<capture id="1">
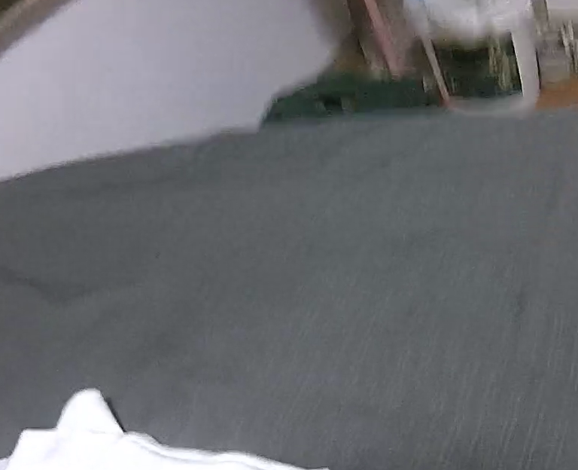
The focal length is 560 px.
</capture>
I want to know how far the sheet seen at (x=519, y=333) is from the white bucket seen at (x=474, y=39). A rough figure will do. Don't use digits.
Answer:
One hundred fifteen centimetres
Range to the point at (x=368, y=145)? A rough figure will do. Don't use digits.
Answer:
Thirty-two centimetres
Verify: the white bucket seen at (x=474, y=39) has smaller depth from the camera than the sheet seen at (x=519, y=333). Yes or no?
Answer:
No
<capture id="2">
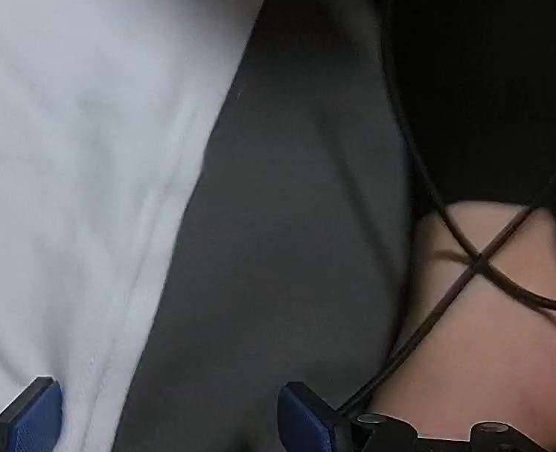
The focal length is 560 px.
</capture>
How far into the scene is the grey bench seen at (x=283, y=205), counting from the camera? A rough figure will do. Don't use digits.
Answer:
Twenty-one centimetres
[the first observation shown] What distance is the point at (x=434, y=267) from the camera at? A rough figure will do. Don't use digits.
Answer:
Twenty-three centimetres
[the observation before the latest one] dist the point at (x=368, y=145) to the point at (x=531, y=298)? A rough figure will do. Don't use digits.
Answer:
Fifteen centimetres
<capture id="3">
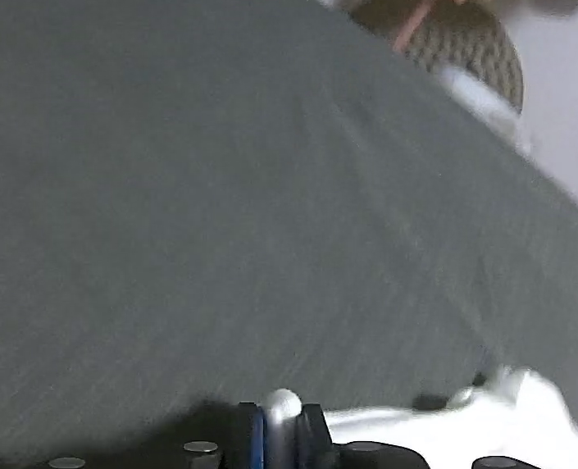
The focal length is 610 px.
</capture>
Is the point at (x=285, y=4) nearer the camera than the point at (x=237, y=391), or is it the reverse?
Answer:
The point at (x=237, y=391)
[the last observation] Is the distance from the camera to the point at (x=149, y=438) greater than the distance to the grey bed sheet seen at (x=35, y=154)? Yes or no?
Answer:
No
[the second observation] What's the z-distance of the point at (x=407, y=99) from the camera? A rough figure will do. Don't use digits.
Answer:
Twenty-six centimetres
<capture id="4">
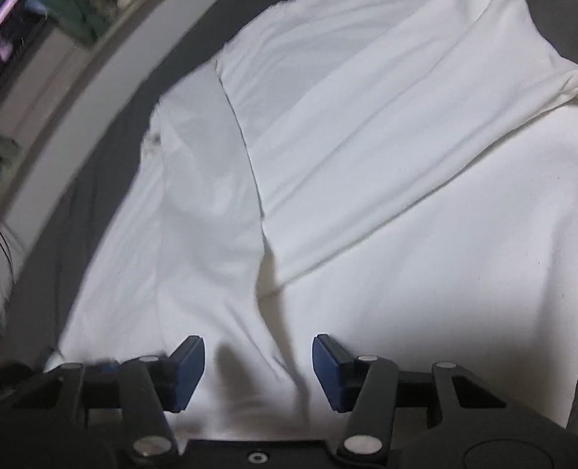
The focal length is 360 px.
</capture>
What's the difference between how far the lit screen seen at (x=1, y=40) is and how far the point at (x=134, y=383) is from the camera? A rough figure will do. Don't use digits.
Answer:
Fifty-eight centimetres
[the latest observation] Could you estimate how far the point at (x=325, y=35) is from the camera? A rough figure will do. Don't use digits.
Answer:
Thirty-two centimetres
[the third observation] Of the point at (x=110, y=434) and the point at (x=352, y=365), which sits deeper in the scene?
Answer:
The point at (x=352, y=365)
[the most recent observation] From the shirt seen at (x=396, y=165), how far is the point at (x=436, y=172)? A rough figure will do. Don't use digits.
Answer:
Three centimetres
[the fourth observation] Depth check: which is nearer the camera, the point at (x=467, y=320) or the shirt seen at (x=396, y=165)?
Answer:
The point at (x=467, y=320)
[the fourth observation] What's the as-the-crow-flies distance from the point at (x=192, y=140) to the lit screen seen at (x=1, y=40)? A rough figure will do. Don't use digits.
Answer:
Eighty-eight centimetres
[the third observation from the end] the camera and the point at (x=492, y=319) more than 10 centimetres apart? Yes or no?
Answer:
Yes
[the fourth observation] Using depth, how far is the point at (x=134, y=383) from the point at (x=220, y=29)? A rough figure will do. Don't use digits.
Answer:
Sixty-seven centimetres
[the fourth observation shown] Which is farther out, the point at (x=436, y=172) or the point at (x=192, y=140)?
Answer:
The point at (x=192, y=140)
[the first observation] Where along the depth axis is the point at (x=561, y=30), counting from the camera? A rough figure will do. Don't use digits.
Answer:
One hundred thirty-five centimetres
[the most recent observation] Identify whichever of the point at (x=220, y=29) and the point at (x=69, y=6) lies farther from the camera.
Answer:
The point at (x=69, y=6)
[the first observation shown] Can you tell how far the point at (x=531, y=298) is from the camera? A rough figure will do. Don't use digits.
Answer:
Twenty centimetres
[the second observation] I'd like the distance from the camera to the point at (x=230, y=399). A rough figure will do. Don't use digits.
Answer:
Eighteen centimetres
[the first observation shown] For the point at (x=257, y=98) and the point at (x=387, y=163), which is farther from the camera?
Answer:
The point at (x=257, y=98)
